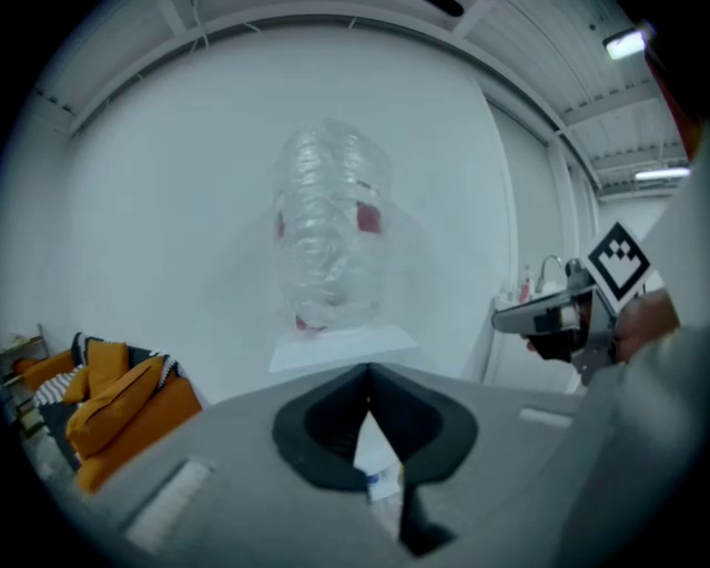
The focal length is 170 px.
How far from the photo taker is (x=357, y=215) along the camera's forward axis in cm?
37.8

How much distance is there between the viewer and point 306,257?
1.179ft

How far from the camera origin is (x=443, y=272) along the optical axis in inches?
28.55

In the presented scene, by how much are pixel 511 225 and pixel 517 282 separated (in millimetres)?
367

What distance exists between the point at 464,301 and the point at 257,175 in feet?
3.604

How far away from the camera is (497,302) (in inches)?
32.41

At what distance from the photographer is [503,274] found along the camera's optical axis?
0.818 metres

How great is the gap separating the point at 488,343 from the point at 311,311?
107.4cm

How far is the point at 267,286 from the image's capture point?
0.599m

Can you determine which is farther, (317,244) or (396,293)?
(396,293)

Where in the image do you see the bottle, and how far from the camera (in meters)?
(331, 227), 0.360 meters

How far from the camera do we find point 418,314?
72.4 cm

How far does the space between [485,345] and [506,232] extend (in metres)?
0.700

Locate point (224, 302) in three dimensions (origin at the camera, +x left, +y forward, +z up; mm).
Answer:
(559, 573, -84)

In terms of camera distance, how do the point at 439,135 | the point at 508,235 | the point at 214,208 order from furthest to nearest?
the point at 508,235
the point at 439,135
the point at 214,208

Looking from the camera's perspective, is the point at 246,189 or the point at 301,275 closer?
the point at 301,275

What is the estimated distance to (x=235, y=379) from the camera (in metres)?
0.614

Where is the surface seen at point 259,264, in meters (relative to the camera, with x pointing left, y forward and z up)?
(0.393, 0.584, 0.067)
